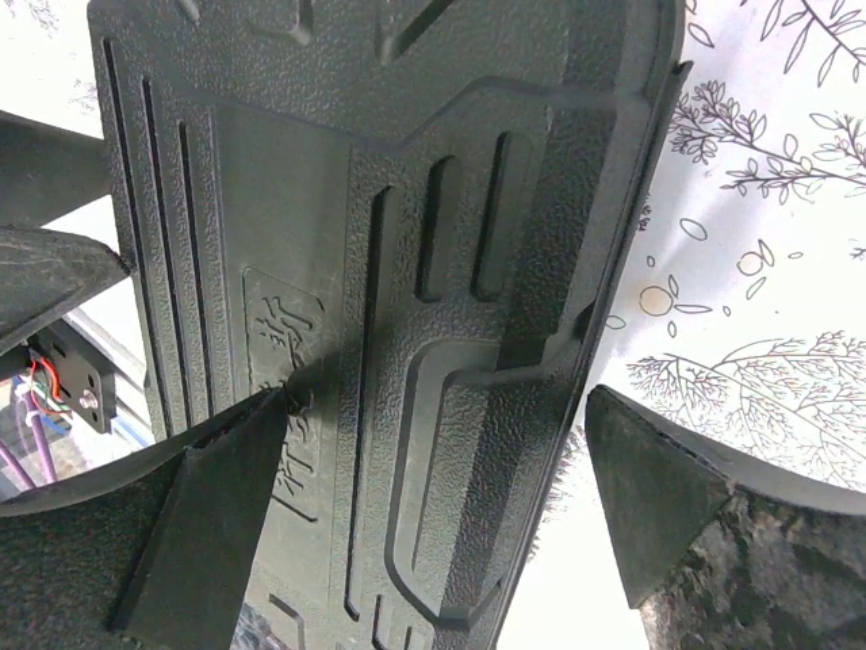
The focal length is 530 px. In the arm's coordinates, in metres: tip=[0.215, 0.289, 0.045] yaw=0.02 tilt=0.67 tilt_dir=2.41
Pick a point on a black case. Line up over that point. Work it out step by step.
Black case: at (401, 186)
Spot straight below the gripper: (435, 397)
Error right in the picture: about 0.008 m, ignoring height (the point only appears left of the landing spot because of the viewpoint)
Error up in the picture: about 0.063 m
Picture right, in the arm's axes = (cos(yaw), sin(yaw)) = (cos(0.02), sin(0.02)) = (1.000, 0.020)
Picture up, in the arm's axes = (-sin(yaw), cos(yaw)) = (-0.020, 1.000)
Move = error right * picture right + error up * picture up = 0.008 * (1.000, 0.020) + 0.063 * (-0.020, 1.000) = (0.007, 0.063) m
New position = tip + move = (0.215, 0.289) + (0.007, 0.063) = (0.222, 0.352) m
Length of the move = sqrt(0.007^2 + 0.063^2) = 0.063 m
Lined up already (within 0.02 m)? 0.063 >= 0.02, so no
